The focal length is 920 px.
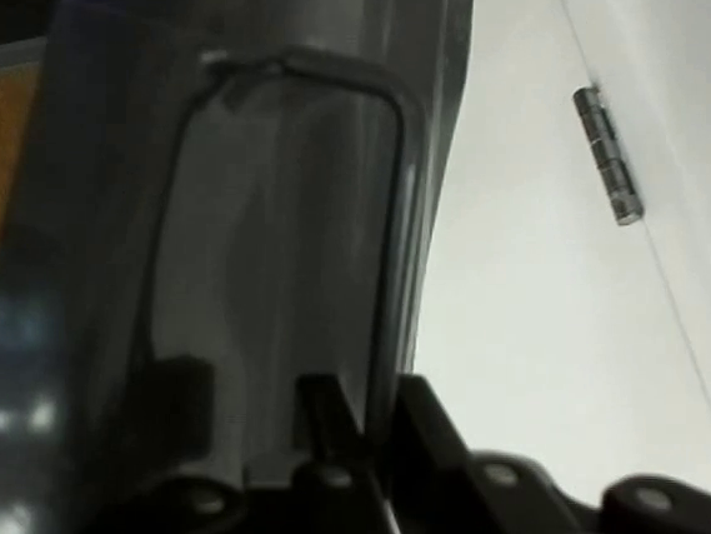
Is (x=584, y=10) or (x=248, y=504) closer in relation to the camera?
(x=248, y=504)

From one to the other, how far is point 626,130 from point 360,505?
0.80 meters

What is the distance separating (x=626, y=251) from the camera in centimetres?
87.6

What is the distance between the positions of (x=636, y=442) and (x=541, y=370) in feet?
0.36

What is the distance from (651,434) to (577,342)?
4.37 inches

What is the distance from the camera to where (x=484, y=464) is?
0.440 feet

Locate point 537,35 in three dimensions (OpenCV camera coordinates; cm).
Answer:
(17.5, -22.8, 98.0)

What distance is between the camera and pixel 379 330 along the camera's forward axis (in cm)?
17.0

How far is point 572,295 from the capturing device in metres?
0.93

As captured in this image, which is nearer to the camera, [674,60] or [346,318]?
[346,318]

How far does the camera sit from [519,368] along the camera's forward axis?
937 mm

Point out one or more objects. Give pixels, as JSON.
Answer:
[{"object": "lid", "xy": [88, 210]}, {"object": "dark bar", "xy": [406, 173]}]

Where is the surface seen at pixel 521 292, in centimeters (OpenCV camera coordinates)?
(16.1, 2.7, 96.0)

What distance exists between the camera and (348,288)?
171mm

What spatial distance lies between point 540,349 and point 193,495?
33.15 inches

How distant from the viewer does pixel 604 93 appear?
0.90 m

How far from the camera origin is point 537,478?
13.4cm

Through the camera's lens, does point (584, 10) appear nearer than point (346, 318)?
No
